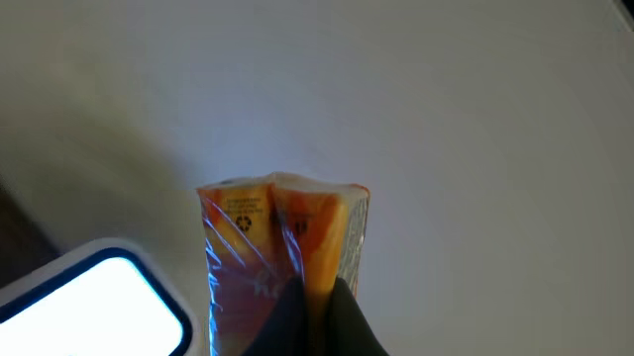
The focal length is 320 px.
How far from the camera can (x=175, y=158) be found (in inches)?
8.47

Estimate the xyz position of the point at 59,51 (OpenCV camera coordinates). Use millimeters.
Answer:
(-169, -83, 211)

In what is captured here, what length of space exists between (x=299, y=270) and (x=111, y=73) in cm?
20.1

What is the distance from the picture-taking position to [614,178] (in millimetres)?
178

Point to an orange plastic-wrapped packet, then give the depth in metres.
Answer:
(259,237), 0.093 metres

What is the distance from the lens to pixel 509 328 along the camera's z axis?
0.206 m

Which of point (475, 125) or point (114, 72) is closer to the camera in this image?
point (475, 125)

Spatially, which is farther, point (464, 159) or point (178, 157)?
point (178, 157)

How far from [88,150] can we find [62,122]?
26mm

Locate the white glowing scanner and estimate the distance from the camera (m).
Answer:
(100,298), 0.167 m

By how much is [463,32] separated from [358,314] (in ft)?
0.546

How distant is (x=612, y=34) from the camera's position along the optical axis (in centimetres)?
16.4

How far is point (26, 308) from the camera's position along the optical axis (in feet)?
0.479

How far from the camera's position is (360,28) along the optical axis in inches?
7.12

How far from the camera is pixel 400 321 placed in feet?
0.710

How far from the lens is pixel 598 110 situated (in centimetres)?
17.2

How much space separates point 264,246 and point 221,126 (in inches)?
5.18

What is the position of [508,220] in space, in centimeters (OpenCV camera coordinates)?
(11.7, 2.6, 19.1)
